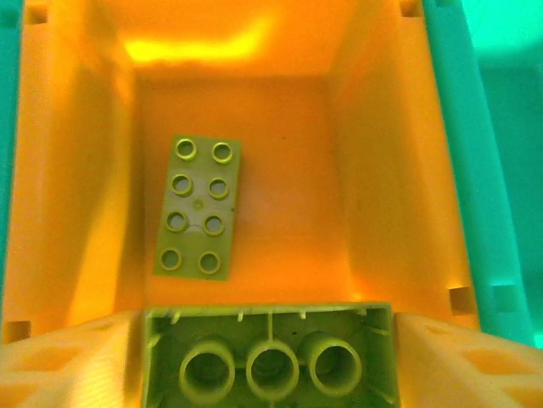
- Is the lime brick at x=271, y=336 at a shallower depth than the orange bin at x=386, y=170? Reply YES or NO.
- YES
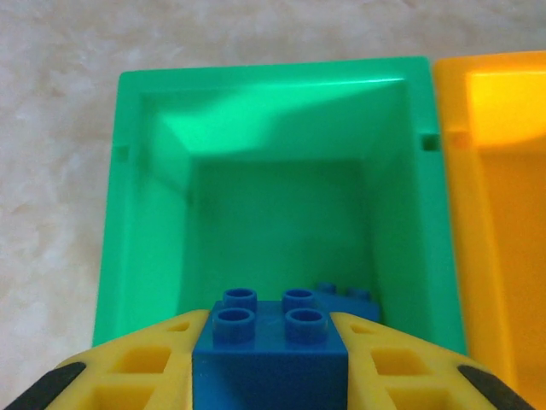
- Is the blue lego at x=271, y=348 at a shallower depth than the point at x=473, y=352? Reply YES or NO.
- YES
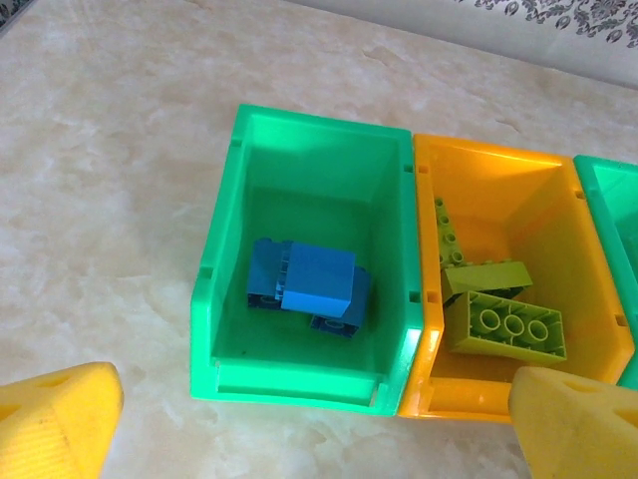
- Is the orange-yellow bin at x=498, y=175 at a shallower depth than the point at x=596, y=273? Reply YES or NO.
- NO
